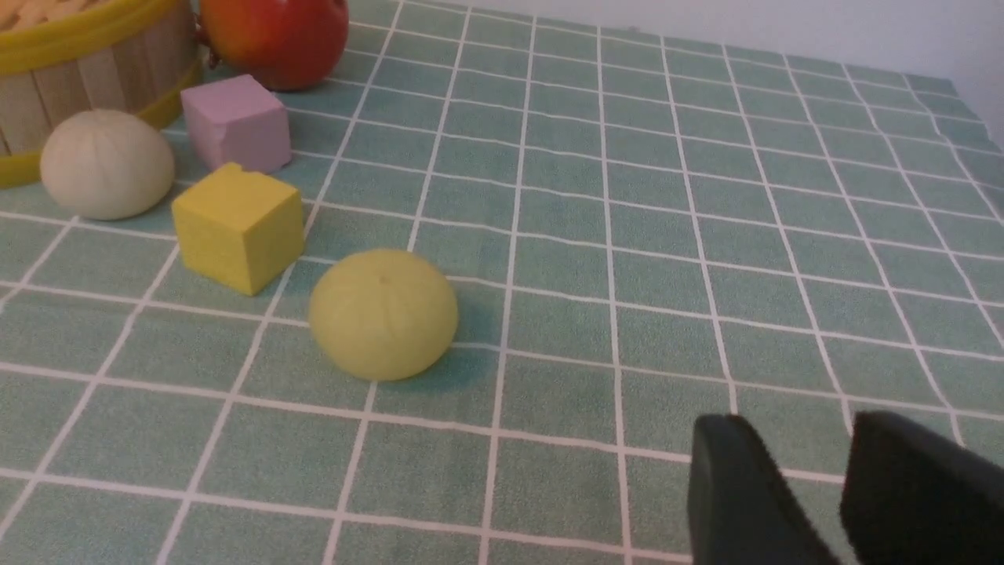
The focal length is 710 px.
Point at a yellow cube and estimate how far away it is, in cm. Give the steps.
Position in the image: (238, 210)
Endpoints: (176, 198), (300, 254)
Span in the image = sqrt((300 - 176)^2 + (254 - 198)^2) = 136 px
Physical span: about 5.4 cm
Distance from the camera = focal length * physical span / span in the image = 710 * 5.4 / 136 = 28.2 cm
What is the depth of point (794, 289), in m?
0.35
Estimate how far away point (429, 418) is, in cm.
26.5
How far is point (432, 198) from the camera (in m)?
0.36
